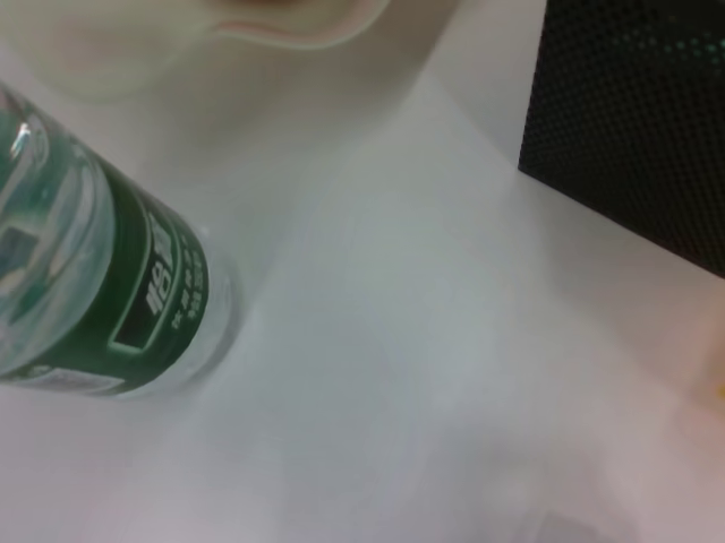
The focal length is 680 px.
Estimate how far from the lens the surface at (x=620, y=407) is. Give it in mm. 196 mm.
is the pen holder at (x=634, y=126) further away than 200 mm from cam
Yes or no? No.
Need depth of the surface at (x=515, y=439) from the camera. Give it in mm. 198 mm.
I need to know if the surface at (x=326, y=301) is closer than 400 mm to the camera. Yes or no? Yes.
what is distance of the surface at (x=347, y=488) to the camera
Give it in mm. 201 mm.
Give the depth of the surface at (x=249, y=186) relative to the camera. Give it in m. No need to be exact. 0.23 m.
